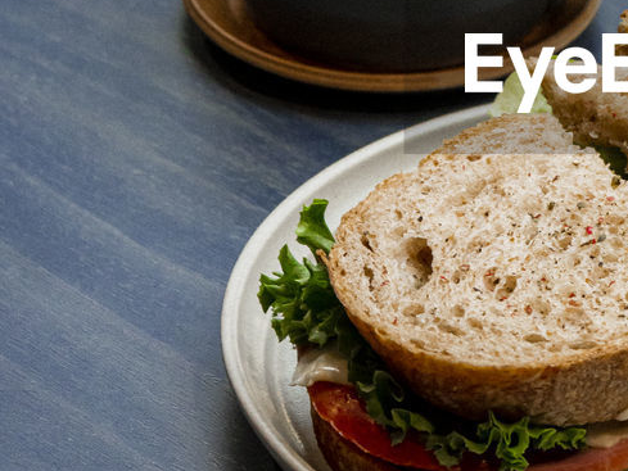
Prompt: how far away is pixel (545,308) from the round wooden saucer at pixel (266,55)
Response: Around 152 millimeters

Prompt: Estimate how far from the lens the sandwich at pixel (531,351) is.
Response: Around 632 millimeters

Prompt: how far is the sandwich at pixel (531,351) from pixel (342,389) in real life
Response: Around 46 millimeters

Prompt: Given pixel (342,389) and the round wooden saucer, return the one farther from the camera.
Response: The round wooden saucer

Prompt: In the actual world, pixel (184,413) is how far from pixel (554,449)?
Response: Around 97 millimeters

Prompt: Looking at this photo, what's the depth of pixel (184,413)?
Response: Around 679 millimeters

Prompt: How far into the scene is pixel (554,449), counting from the camera?
Response: Around 634 millimeters

Prompt: Does pixel (545,308) sit beyond the 1000 millimeters mark from the camera?
Response: No

